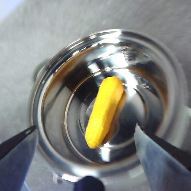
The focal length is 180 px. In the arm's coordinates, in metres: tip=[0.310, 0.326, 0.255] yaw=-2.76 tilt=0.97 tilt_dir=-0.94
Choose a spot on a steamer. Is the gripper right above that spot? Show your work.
Steamer: at (47, 79)
Spot straight below the gripper: (115, 159)
Gap right in the picture ≈ -0.112 m
Gap up in the picture ≈ 0.146 m
Picture right, in the arm's axes = (cos(yaw), sin(yaw)) = (cos(-2.76), sin(-2.76)) = (-0.928, -0.372)
Picture up, in the arm's axes = (-sin(yaw), cos(yaw)) = (0.372, -0.928)
Move = gap right · picture right + gap up · picture up = -0.112 · (-0.928, -0.372) + 0.146 · (0.372, -0.928) = (0.158, -0.094) m
Target = tip + move = (0.310, 0.326) + (0.158, -0.094) = (0.468, 0.232) m
Distance to move = √(0.158² + (-0.094)²) = 0.184 m
Lined up (within 0.02 m)? 0.184 ≥ 0.02, so no
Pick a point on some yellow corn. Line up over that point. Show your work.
Yellow corn: at (105, 112)
Spot straight below the gripper: (115, 159)
Gap right in the picture ≈ -0.017 m
Gap up in the picture ≈ 0.086 m
Picture right, in the arm's axes = (cos(yaw), sin(yaw)) = (cos(-2.76), sin(-2.76)) = (-0.928, -0.372)
Picture up, in the arm's axes = (-sin(yaw), cos(yaw)) = (0.372, -0.928)
Move = gap right · picture right + gap up · picture up = -0.017 · (-0.928, -0.372) + 0.086 · (0.372, -0.928) = (0.048, -0.073) m
Target = tip + move = (0.310, 0.326) + (0.048, -0.073) = (0.358, 0.253) m
Distance to move = √(0.048² + (-0.073)²) = 0.087 m
Already lined up (within 0.02 m)? 0.087 ≥ 0.02, so no
